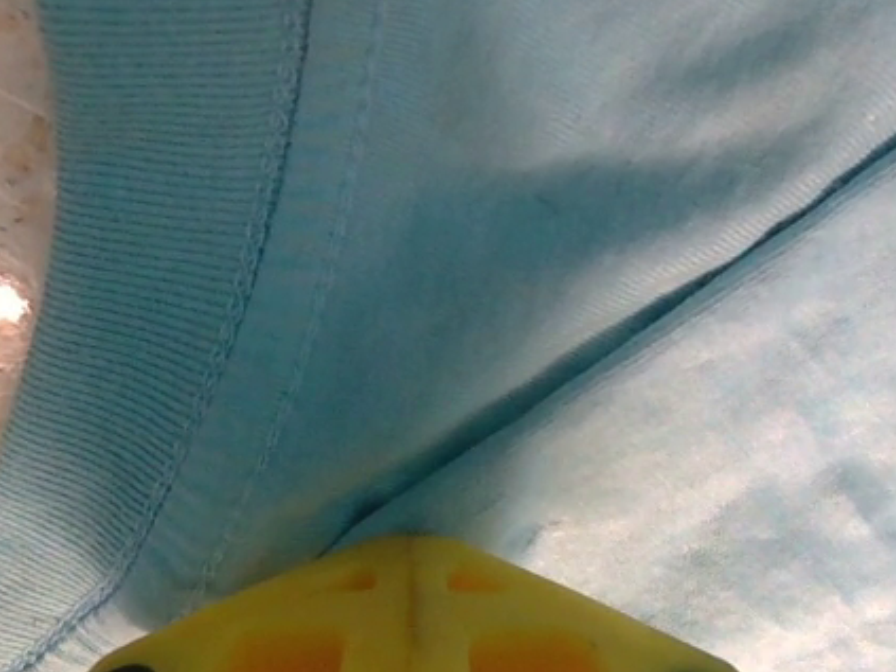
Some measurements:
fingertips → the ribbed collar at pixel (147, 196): 5.2 centimeters
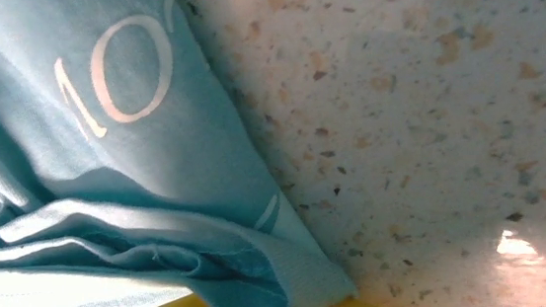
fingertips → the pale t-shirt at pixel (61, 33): 7.2 centimeters
